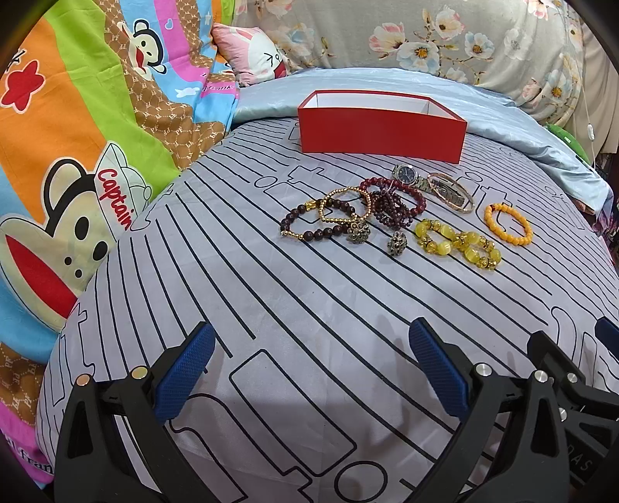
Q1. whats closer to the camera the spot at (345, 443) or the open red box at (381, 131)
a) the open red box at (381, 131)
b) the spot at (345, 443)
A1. b

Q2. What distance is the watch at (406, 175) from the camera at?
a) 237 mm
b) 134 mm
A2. a

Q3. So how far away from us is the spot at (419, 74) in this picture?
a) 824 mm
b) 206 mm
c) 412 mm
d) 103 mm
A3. a

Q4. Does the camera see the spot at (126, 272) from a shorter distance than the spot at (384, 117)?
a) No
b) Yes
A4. b

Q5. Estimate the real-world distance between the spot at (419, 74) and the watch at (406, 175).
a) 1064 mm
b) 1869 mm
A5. a

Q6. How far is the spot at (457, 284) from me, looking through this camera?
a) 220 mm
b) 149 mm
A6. b

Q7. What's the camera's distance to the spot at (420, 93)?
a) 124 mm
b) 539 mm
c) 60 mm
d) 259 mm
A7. b

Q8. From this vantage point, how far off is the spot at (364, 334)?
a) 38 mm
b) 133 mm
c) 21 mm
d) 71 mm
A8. b

